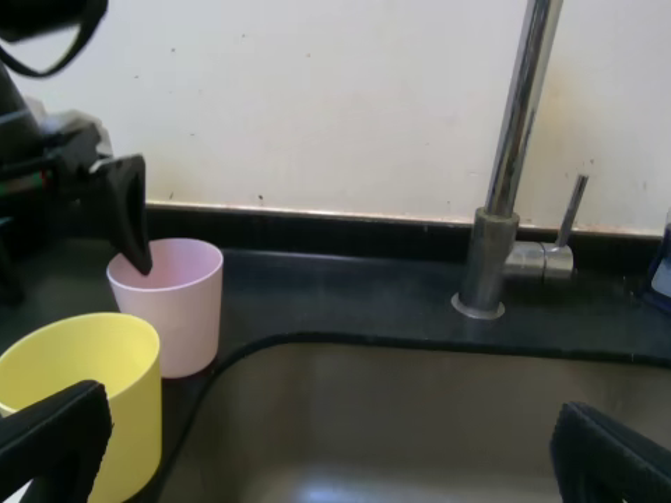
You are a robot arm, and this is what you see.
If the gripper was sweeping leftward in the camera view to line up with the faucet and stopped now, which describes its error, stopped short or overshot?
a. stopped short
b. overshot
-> b. overshot
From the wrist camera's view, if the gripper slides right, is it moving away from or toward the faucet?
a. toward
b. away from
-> a. toward
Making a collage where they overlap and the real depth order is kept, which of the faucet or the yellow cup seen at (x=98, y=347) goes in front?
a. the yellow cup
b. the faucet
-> a. the yellow cup
